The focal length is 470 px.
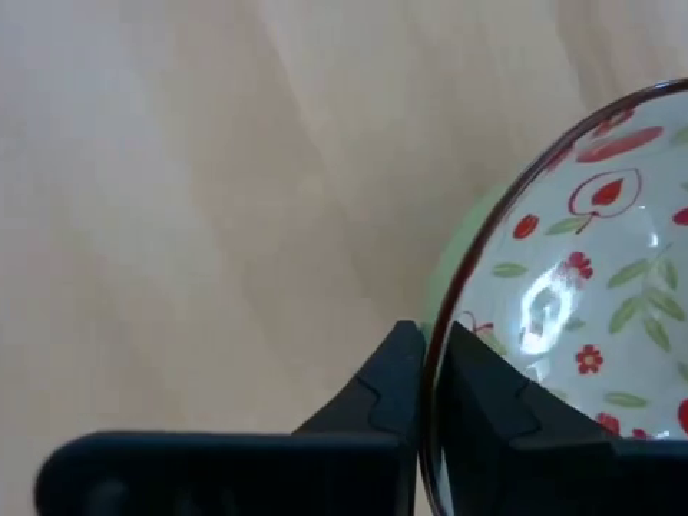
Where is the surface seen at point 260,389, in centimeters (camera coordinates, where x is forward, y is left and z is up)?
(18.3, 3.2, -5.1)

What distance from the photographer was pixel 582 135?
0.102 m

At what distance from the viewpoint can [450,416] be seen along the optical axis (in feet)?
0.244

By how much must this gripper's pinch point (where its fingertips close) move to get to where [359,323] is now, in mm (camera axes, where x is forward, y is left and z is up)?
(68, 12, -5)

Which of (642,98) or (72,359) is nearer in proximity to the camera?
(642,98)

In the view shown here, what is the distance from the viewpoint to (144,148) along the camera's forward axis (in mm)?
166

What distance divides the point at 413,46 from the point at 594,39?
2.46 inches

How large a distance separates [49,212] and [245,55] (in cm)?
9.0

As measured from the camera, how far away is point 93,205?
0.171 meters

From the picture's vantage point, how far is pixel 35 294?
17.8 centimetres

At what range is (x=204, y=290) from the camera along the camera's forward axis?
0.175 m

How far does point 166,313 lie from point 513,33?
159mm

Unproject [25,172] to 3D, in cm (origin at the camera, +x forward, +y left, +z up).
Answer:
(16.9, 11.1, 3.0)

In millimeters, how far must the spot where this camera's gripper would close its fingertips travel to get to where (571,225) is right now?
58

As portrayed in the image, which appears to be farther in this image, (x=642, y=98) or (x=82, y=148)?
(x=82, y=148)

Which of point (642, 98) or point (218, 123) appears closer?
point (642, 98)

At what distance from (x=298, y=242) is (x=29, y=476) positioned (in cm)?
14.6

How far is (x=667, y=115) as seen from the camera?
4.26 inches

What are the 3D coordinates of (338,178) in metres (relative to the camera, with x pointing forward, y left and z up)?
(0.166, 0.001, 0.028)

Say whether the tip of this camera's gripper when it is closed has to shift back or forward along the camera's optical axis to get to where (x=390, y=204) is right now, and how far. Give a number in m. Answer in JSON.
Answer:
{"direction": "forward", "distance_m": 0.058}

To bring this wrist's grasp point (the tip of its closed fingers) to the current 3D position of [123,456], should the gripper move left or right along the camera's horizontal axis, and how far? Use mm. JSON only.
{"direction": "left", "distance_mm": 34}

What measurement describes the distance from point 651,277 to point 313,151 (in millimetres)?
118

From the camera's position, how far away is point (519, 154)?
16.2cm

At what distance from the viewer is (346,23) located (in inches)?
6.10
